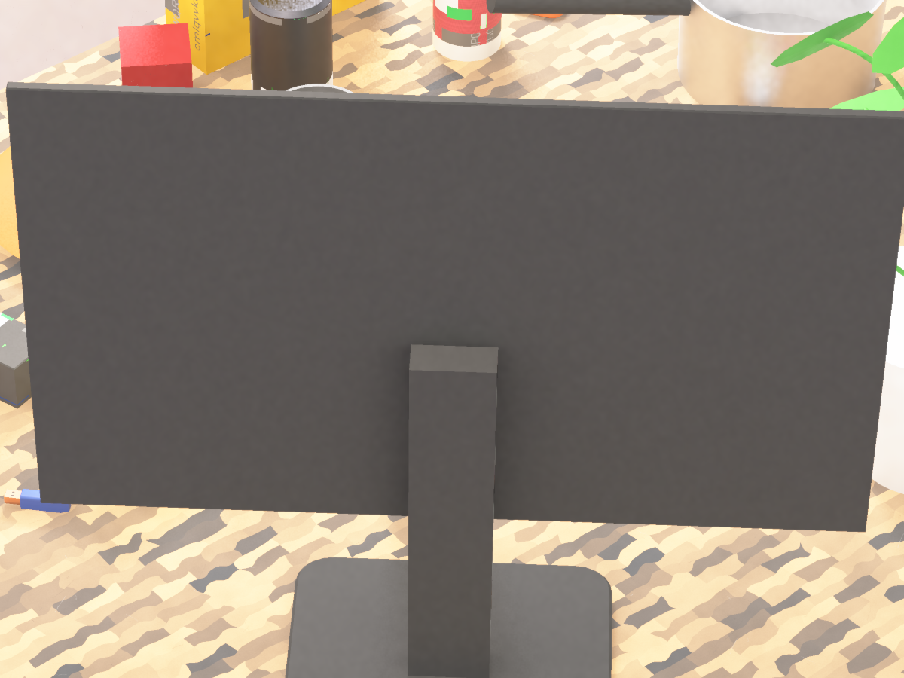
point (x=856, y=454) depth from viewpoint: 7 ft.
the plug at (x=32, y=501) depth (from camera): 8 ft.
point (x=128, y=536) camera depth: 8 ft.
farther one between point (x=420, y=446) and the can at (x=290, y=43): The can at (x=290, y=43).
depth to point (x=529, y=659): 8 ft.
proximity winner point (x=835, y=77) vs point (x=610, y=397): Point (x=610, y=397).
